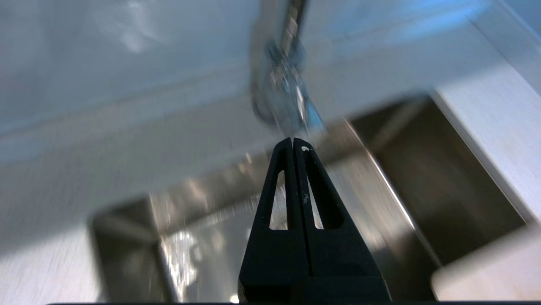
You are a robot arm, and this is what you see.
Q1. What's the distance to the spot at (x=251, y=96) from the camera position, in cm? Leave out the unit.
A1. 40.6

Q2. What's the distance to the spot at (x=439, y=132) from the camera position, in cm? Leave out the unit.
A2. 44.1

Q3. What's the distance to the spot at (x=218, y=245) from the camera position, in cm? Leave out the unit.
A3. 52.6

Q4. What's the distance to the spot at (x=486, y=151) from the camera position, in cm? Leave out the unit.
A4. 40.3

